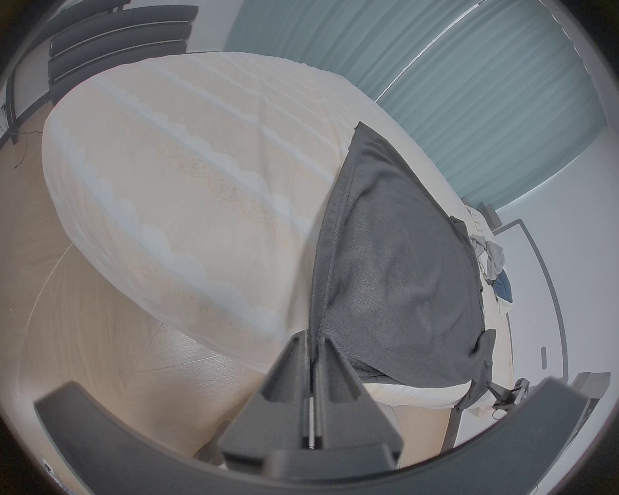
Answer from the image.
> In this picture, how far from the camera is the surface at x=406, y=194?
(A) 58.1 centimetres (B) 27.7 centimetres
(B) 27.7 centimetres
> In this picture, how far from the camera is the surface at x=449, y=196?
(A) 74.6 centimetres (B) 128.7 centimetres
(A) 74.6 centimetres
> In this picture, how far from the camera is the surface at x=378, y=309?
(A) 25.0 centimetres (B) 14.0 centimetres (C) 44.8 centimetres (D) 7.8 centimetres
(B) 14.0 centimetres
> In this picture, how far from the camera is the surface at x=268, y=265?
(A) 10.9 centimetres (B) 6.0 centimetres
(A) 10.9 centimetres
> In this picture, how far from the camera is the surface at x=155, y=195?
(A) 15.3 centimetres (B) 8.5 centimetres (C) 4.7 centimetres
(B) 8.5 centimetres
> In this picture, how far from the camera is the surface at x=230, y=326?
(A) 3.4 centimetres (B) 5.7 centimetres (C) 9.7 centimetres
(C) 9.7 centimetres
